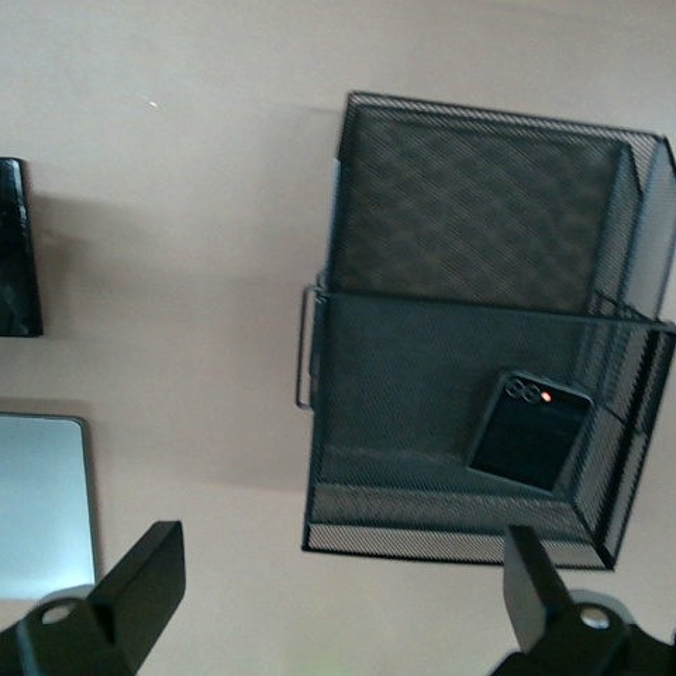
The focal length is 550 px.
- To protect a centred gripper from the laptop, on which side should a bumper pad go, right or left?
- left
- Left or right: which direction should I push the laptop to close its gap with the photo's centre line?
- right
